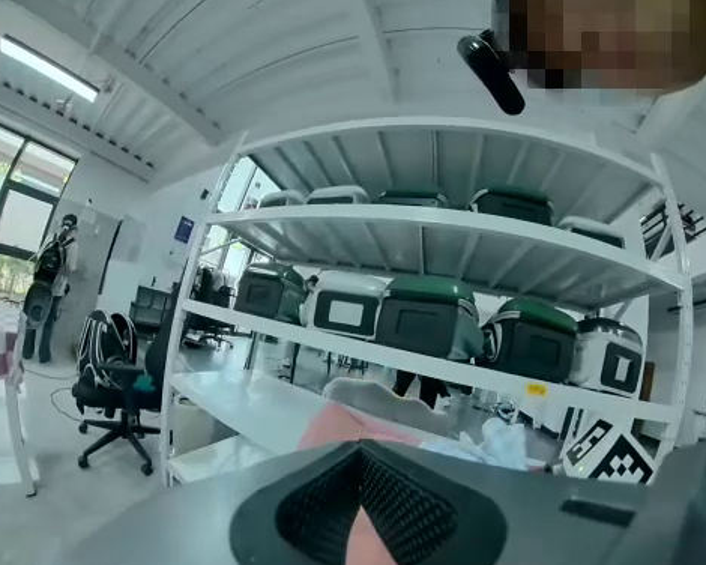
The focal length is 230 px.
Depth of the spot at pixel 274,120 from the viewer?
The range from the camera to the spot at pixel 274,120 is 1900 mm.
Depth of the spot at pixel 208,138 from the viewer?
The range from the camera to the spot at pixel 208,138 is 2037 mm.
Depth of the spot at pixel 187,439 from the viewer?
The range from the camera to the spot at pixel 187,439 is 955 mm.
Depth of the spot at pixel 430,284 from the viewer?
The range from the camera to the spot at pixel 430,284 is 660 mm.
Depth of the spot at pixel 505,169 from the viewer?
The range from the camera to the spot at pixel 505,169 is 834 mm.
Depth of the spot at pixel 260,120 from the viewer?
The range from the camera to the spot at pixel 260,120 is 1961 mm.
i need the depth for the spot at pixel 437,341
Looking through the camera, the spot at pixel 437,341 is about 591 mm away.
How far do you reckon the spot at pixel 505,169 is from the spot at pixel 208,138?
Measured point to point, the spot at pixel 505,169 and the spot at pixel 208,138 are 2686 mm apart.
